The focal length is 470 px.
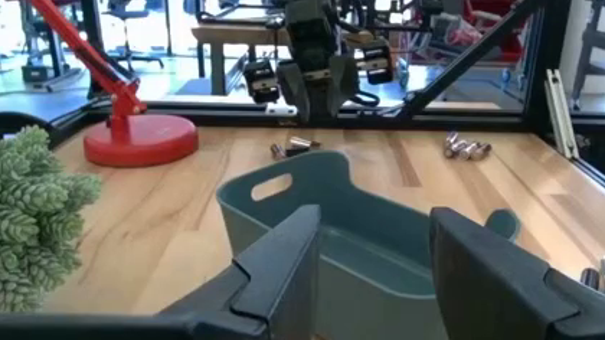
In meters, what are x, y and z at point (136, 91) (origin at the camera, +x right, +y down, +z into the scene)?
(-0.227, -0.108, 0.653)

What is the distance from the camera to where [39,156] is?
0.318 m

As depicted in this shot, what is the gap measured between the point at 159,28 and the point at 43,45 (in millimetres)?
1324

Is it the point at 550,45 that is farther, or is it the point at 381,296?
the point at 550,45

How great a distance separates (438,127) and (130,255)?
22.59 inches

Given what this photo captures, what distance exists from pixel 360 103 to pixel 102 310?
1.831ft

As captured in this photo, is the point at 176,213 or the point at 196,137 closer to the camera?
the point at 176,213

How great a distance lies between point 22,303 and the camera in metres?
0.283

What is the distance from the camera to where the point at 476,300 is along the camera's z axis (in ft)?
0.256

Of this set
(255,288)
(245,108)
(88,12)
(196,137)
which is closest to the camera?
(255,288)

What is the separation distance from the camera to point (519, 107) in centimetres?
85.2

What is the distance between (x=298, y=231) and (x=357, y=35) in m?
0.504

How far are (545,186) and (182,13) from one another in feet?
11.964

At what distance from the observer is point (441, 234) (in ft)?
0.308

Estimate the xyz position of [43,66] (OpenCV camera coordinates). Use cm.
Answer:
(-236.1, -94.8, 438.7)

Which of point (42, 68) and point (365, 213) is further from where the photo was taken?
point (42, 68)

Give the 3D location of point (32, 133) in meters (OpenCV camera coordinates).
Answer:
(-0.182, -0.025, 0.327)

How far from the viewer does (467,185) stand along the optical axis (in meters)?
0.591

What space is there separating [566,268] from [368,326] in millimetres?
246

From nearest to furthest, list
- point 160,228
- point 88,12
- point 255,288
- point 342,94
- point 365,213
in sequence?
point 255,288 < point 365,213 < point 160,228 < point 342,94 < point 88,12

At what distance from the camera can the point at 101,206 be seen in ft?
1.638

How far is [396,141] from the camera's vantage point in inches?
29.39

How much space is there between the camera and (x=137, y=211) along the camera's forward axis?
482 mm
